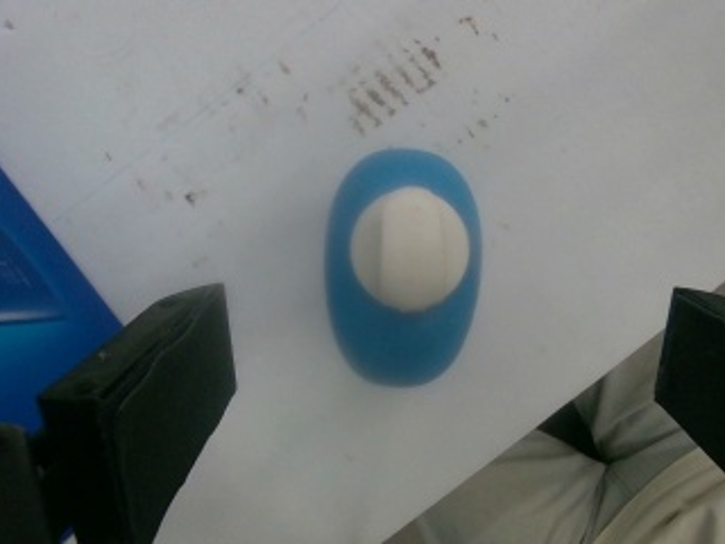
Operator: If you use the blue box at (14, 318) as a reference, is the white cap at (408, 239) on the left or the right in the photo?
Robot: right
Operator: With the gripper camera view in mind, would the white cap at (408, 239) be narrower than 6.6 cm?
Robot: yes
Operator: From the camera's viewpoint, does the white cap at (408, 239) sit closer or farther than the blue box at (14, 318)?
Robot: closer
